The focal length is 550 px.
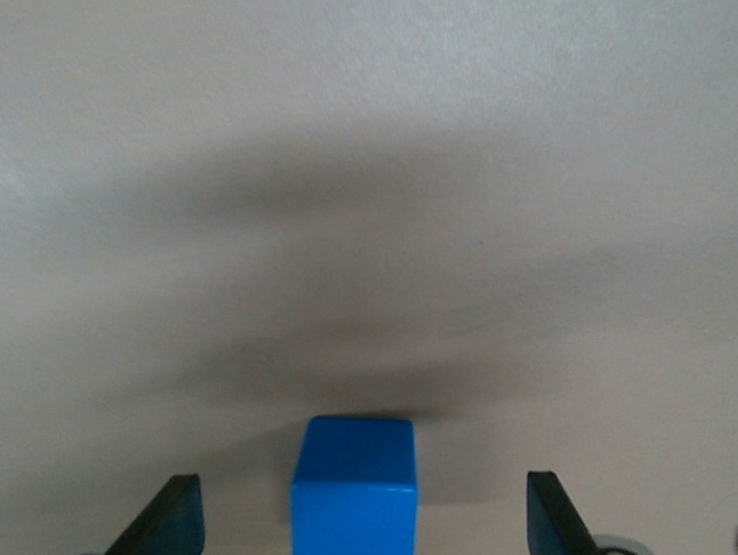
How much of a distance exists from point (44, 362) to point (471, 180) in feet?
0.682

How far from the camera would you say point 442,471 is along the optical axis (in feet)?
0.869

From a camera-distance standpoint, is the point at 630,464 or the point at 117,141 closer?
the point at 117,141

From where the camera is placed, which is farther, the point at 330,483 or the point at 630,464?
the point at 630,464

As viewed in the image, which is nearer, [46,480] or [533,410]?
[533,410]

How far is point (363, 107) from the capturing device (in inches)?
8.60

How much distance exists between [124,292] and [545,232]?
18.4 centimetres

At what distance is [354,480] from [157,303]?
115mm

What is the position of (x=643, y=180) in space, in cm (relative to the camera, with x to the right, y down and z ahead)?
(11.4, -4.0, 22.1)

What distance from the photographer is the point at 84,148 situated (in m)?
0.229

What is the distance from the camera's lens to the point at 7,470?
275mm

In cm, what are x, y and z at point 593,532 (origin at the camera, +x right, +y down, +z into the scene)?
(11.4, 13.0, 27.2)

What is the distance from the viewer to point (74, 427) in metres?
0.267

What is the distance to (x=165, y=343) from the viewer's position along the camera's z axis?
25.2cm

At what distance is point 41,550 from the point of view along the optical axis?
288 millimetres

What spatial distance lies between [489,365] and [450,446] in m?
0.046

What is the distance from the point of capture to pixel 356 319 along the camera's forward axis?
0.245m

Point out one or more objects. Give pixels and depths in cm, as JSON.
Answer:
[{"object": "blue block", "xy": [354, 517], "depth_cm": 21.7}]
